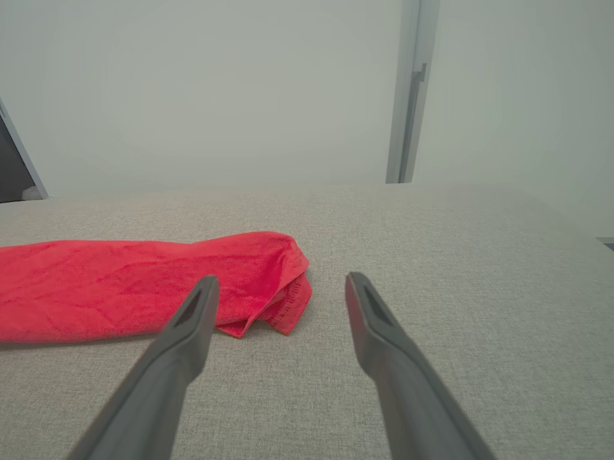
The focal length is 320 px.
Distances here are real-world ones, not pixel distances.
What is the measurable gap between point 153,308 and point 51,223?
0.312 meters

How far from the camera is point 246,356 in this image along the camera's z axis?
0.732ft

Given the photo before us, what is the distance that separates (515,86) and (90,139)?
99.7 centimetres

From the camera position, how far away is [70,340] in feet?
0.743

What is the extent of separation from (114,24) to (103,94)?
0.507ft

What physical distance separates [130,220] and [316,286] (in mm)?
280

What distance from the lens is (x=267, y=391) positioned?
0.204 meters

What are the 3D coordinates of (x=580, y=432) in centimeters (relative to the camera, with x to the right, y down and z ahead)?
(16.3, 12.0, 18.5)

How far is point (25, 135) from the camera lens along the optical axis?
77.9cm

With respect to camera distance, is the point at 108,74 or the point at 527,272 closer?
the point at 527,272

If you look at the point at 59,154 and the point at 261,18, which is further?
the point at 59,154

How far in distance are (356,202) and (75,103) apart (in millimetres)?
748

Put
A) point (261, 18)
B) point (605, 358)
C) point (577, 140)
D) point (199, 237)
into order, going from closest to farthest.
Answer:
1. point (605, 358)
2. point (199, 237)
3. point (261, 18)
4. point (577, 140)

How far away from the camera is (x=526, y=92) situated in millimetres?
716

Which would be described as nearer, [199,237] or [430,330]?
[430,330]

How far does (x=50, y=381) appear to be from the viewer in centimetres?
20.5

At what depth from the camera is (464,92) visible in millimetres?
719

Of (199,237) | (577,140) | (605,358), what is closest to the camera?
(605,358)

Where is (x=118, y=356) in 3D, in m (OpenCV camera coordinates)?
(-0.144, 0.097, 0.222)

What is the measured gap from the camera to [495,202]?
44.2 cm

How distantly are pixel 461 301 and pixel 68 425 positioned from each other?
30.9 cm

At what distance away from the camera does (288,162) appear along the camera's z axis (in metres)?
0.800

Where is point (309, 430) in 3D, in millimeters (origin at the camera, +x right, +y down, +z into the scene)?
(2, 125, 186)
